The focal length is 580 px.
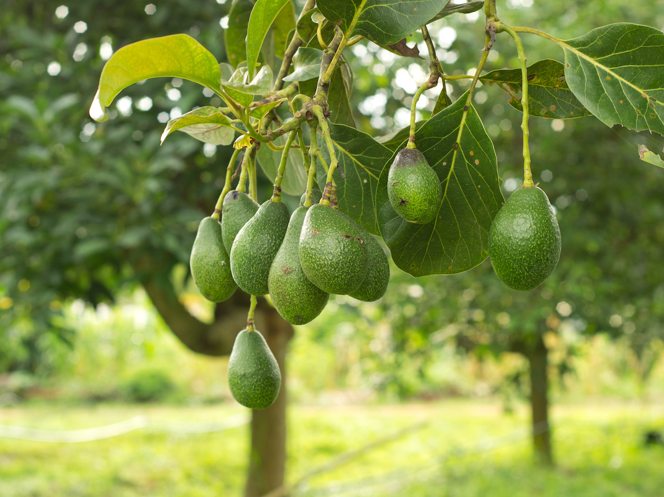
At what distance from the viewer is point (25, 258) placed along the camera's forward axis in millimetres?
2332

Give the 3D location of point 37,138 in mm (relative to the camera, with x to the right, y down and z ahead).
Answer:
(-1126, -422, 2237)

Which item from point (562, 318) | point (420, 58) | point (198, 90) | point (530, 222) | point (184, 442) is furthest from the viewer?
point (184, 442)

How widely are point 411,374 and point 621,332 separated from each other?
2.61m

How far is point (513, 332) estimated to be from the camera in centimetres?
411

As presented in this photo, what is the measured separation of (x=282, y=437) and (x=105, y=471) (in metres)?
2.75

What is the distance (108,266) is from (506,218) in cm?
271

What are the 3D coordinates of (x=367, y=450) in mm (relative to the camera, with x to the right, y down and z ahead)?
(355, 2022, 5809)

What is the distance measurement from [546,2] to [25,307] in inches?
149

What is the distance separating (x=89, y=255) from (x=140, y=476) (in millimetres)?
3979

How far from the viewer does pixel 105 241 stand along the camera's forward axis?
2.13m

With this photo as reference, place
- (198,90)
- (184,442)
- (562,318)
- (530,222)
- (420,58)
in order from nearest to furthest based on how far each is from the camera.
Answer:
(530,222) < (420,58) < (198,90) < (562,318) < (184,442)

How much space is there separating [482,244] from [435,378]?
9.37 metres

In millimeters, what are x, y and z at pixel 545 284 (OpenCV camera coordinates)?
(1251, 213, 3397)

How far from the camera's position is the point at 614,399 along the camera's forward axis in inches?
368

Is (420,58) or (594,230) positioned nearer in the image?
(420,58)

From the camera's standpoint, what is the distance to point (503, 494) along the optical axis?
183 inches

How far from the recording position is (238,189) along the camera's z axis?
723 mm

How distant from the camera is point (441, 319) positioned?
4042mm

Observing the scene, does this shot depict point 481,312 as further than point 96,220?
Yes

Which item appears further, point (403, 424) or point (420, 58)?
point (403, 424)

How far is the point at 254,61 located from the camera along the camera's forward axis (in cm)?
63

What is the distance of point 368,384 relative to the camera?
13.7ft
